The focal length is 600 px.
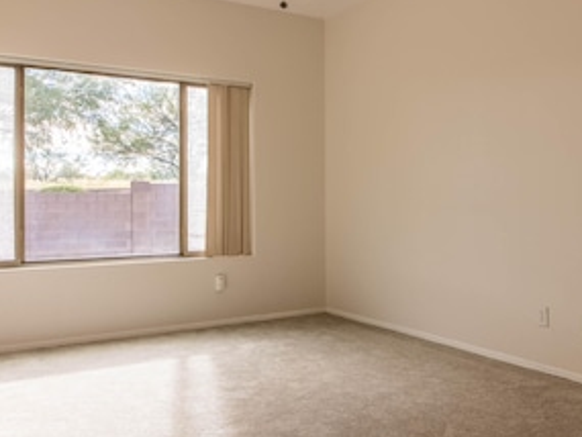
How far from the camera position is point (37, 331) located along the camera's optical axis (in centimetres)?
440

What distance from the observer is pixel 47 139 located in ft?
14.9

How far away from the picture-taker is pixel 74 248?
4.64 metres

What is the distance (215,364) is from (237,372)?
243 millimetres

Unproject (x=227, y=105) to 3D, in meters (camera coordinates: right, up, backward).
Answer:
(-0.53, 0.96, -5.11)

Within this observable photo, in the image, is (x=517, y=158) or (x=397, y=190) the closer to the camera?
(x=517, y=158)

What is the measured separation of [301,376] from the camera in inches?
143

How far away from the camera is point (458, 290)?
4.25m

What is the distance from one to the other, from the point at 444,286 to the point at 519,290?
0.65m

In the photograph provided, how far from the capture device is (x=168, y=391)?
339 cm

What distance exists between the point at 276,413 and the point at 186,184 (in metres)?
2.54

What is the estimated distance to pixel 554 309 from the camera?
3614 mm

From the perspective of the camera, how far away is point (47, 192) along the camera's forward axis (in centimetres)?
453

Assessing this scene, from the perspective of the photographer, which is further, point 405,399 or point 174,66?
point 174,66

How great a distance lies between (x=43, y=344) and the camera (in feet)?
14.4

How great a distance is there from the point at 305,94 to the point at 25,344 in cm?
306

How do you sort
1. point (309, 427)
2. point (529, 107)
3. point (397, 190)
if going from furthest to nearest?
point (397, 190) → point (529, 107) → point (309, 427)

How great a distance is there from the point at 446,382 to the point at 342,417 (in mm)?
831

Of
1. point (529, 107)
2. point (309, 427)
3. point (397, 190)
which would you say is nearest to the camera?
point (309, 427)

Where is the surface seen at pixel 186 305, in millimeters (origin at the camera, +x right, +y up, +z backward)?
(-842, -706, -4960)

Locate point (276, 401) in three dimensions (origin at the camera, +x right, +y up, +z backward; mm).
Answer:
(-70, -966, -3206)

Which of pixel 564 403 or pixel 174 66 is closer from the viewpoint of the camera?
pixel 564 403

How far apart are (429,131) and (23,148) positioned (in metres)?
2.98
